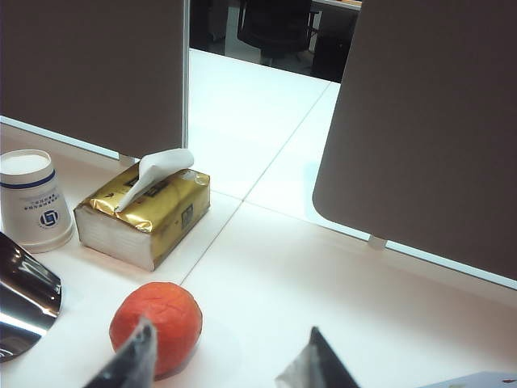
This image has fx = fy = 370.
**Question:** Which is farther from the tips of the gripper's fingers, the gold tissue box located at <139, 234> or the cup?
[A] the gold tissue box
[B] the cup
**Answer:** [B] the cup

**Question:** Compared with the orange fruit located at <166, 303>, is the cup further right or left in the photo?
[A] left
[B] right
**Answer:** [A] left

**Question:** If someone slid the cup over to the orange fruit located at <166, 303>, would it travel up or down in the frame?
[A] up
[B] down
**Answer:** [B] down

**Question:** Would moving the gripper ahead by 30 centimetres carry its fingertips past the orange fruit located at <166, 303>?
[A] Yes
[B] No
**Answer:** [A] Yes

